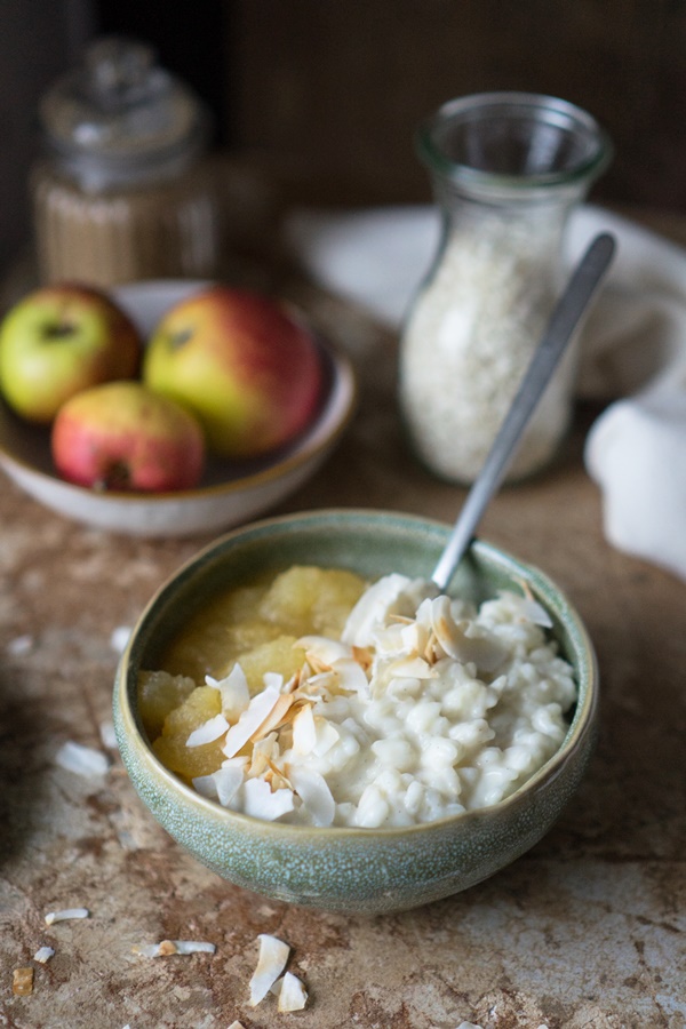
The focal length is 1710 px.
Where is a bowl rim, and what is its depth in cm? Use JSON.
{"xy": [358, 834], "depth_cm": 45.6}
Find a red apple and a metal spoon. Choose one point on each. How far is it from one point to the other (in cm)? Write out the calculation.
Red apple: at (237, 368), depth ≈ 64.8 cm
Metal spoon: at (527, 400), depth ≈ 60.1 cm
Gap across the image ≈ 10.6 cm
Depth gap = 64.8 - 60.1 = 4.7 cm
Total distance = √(gap across the image² + depth gap²) = √(10.6² + 4.7²) = 11.6 cm
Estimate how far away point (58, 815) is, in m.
0.53
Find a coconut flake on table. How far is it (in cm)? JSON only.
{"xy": [173, 948], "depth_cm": 49.4}
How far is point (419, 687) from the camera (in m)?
0.50
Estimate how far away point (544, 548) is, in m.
0.65
